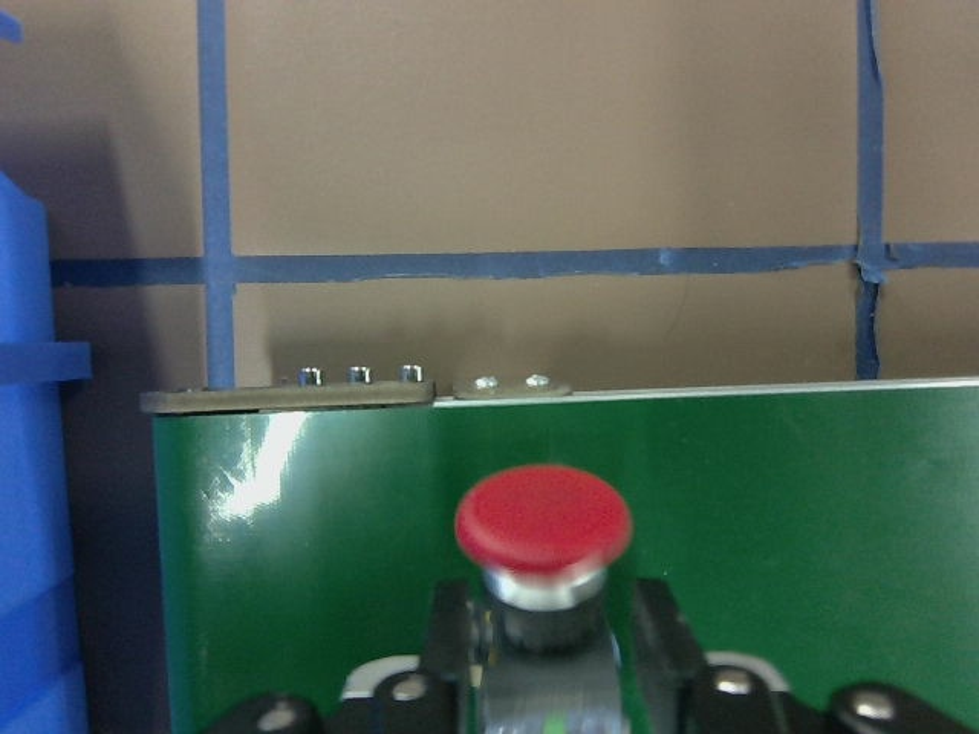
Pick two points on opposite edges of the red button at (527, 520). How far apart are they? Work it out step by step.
Physical span ≈ 4.3 cm
Edge pixels: (456, 520), (630, 520)
Span in the image = 630 - 456 = 174 px
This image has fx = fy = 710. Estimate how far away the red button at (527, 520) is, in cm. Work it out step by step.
Distance = focal length * physical span / span in the image = 710 * 4.3 / 174 = 17.5 cm
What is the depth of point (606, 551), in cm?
16.0
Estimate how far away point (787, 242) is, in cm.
26.8
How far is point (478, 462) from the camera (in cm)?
19.4
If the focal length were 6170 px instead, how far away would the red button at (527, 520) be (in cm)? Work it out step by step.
Distance = focal length * physical span / span in the image = 6170 * 4.3 / 174 = 152.5 cm
